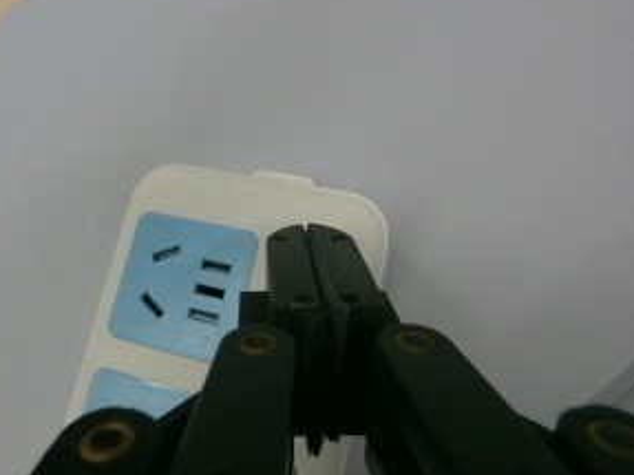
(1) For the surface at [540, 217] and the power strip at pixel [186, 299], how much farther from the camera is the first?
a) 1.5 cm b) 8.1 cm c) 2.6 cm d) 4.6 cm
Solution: c)
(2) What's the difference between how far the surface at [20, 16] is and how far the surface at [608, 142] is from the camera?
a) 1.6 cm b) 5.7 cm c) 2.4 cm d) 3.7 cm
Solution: d)
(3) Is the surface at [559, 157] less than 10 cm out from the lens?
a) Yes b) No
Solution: b)
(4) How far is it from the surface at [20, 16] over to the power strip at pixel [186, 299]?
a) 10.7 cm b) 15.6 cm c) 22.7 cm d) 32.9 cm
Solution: b)
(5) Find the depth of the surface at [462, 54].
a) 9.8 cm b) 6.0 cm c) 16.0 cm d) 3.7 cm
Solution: c)
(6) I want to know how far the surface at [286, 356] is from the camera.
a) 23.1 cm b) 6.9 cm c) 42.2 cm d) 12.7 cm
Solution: b)
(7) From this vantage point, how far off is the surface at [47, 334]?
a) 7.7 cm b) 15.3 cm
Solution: b)
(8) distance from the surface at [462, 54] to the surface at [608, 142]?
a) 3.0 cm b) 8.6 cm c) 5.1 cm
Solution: c)
